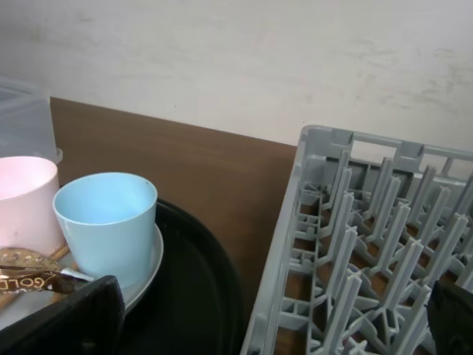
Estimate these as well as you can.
After swapping the light-blue cup @ (104,203) with the pink cup @ (11,185), is the pink cup @ (11,185) on the left or right side of the light-blue cup @ (104,203), as seen by the camera?
Right

If a gripper meant to grasp the rightmost of the pink cup @ (11,185) or the light-blue cup @ (104,203) in the image slipped onto the other one, which did it end up grasping?
The pink cup

